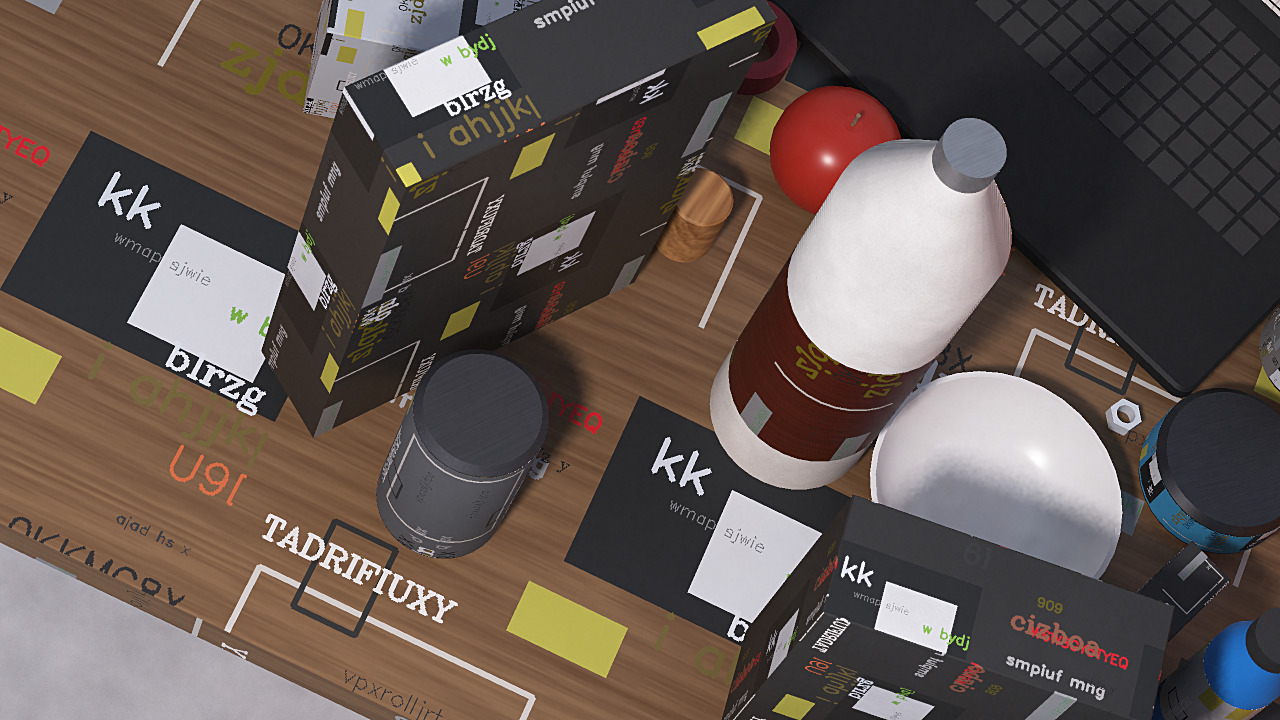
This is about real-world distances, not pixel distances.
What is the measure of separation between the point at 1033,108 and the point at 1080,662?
43.6 cm

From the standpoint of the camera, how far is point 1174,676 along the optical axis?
5.698 ft

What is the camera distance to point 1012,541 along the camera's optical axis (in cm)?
177.8

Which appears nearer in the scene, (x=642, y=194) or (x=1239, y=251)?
(x=642, y=194)

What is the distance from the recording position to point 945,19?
1.889 meters

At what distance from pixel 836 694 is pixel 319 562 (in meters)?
0.274

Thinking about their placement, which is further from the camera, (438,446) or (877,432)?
(877,432)

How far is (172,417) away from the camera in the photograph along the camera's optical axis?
1703mm

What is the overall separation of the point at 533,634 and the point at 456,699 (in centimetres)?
5.3

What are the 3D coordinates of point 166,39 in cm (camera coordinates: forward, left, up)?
(178.7, 25.1, 17.0)

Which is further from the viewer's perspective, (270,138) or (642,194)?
(270,138)

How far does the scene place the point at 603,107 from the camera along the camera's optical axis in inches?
59.38

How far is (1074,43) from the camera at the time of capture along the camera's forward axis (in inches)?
74.89

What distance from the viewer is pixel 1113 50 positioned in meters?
1.905

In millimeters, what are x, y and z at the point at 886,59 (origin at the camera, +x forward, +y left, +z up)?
(1870, -137, 166)

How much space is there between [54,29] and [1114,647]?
0.648 meters

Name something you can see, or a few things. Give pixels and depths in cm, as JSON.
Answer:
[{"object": "can", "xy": [461, 453], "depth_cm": 159.8}]

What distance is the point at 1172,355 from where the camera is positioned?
1.836m
